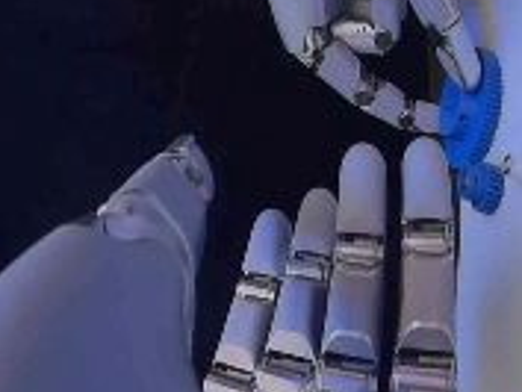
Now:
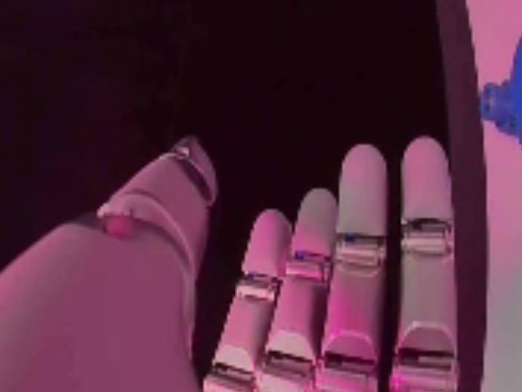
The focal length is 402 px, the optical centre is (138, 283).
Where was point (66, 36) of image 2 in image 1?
[70, 46]
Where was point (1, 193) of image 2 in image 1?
out of view
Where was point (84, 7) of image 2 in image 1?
[90, 19]
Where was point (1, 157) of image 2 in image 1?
out of view
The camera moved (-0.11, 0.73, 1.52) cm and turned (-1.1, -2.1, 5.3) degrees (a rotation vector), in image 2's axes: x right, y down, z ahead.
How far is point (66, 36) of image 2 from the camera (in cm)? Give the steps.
Match in image 1: (70, 46)
Lens distortion: too large to triangulate
Estimated depth ~ 75.6 cm
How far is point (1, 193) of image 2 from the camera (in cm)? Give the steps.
Match in image 1: out of view, so can't triangulate
Estimated depth ~ 73.0 cm
